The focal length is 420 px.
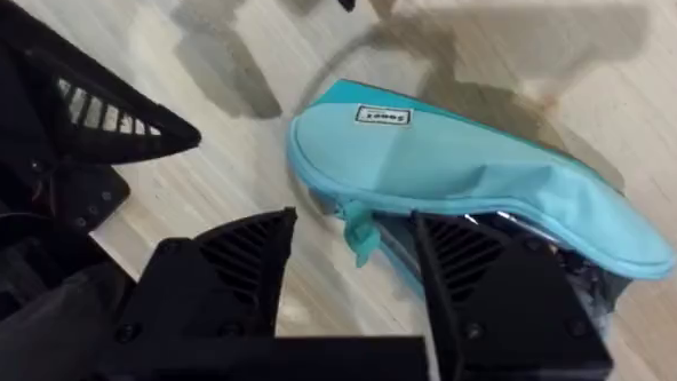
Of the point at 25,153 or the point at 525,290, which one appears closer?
the point at 525,290

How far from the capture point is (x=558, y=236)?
234 mm

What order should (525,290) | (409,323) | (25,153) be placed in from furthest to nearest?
(409,323) → (25,153) → (525,290)

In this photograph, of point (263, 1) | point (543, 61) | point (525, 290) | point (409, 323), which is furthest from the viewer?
point (409, 323)

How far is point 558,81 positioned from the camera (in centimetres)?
26.3

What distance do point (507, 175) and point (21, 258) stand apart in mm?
2040

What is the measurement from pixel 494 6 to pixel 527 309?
0.682 ft

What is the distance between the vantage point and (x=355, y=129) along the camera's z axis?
24.7 centimetres

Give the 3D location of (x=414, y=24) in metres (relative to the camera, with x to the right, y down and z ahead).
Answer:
(0.049, -0.108, 0.269)

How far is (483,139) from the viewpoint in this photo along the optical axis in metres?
0.234

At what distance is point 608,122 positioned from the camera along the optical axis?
0.265 meters

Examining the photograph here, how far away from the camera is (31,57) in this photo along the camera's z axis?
0.505ft

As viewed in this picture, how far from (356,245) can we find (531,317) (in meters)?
0.109

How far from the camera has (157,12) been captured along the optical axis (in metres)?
0.302

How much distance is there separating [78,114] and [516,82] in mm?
246

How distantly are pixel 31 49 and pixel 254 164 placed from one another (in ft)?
0.600

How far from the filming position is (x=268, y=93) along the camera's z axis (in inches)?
12.04

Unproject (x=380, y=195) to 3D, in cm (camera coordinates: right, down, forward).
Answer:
(2.2, 0.2, 22.1)

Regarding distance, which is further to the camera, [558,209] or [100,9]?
[100,9]

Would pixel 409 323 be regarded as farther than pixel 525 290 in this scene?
Yes

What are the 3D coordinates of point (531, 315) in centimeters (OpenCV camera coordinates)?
(5.3, 3.5, 11.5)

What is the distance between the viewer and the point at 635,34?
246 mm

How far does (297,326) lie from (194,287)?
0.855 ft
